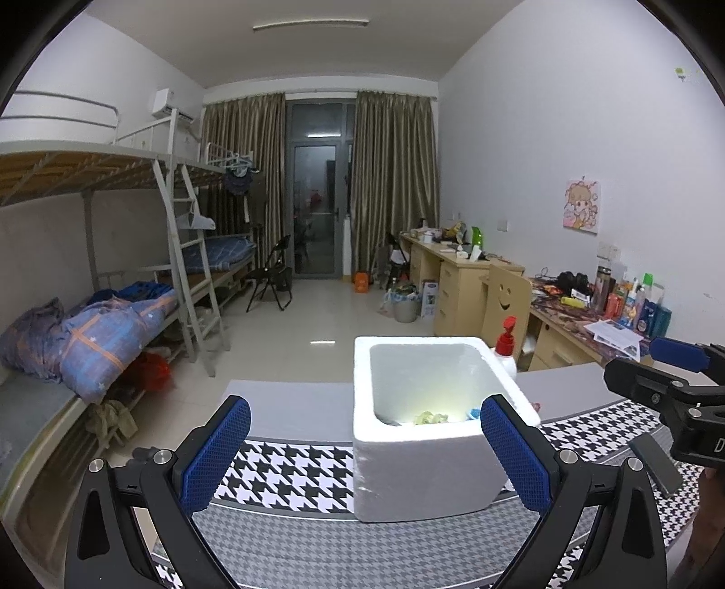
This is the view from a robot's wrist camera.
sensor-to-point at 374,476 distance	0.2 m.
sensor-to-point at 469,162 distance	2.5 m.
sensor-to-point at 221,139 distance	2.9 m.
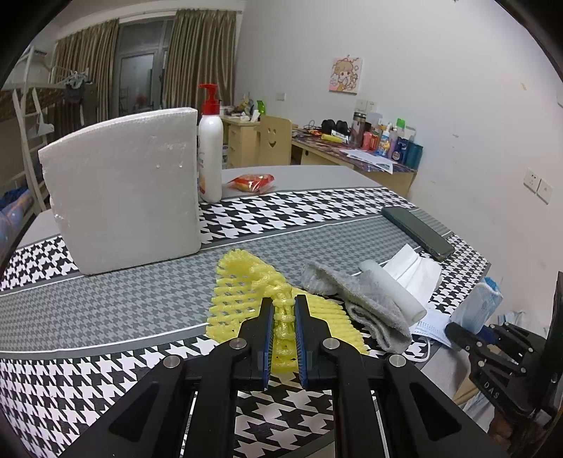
sensor-to-point at 455,272 distance	0.3 m.
sensor-to-point at 347,67 distance	1.1 m.
sensor-to-point at 210,277 distance	0.2 m.
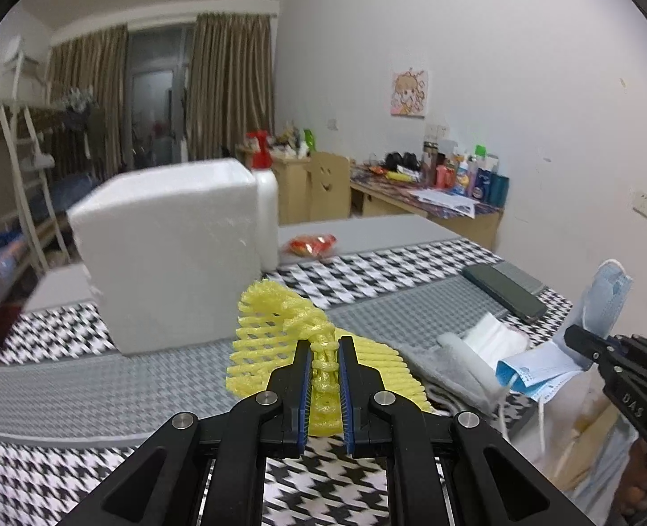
sensor-to-point at 271,211 distance	0.4 m.
sensor-to-point at 473,225 distance	0.9 m.
sensor-to-point at 320,231 distance	0.6 m.
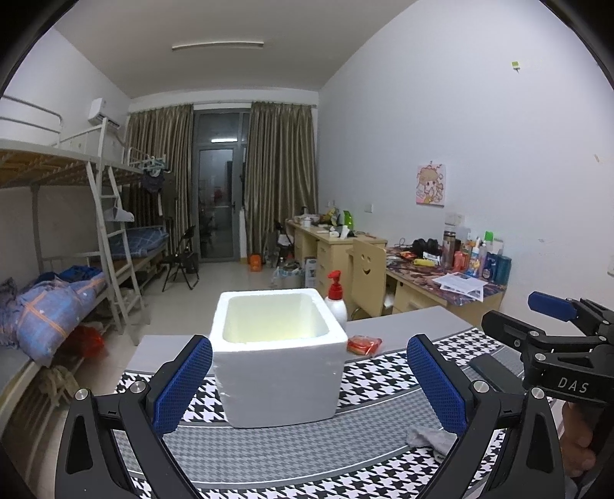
sensor-to-point at 260,182 distance	3.5 m.
sensor-to-point at 361,151 distance	2.4 m.
sensor-to-point at 145,339 distance	0.5 m.
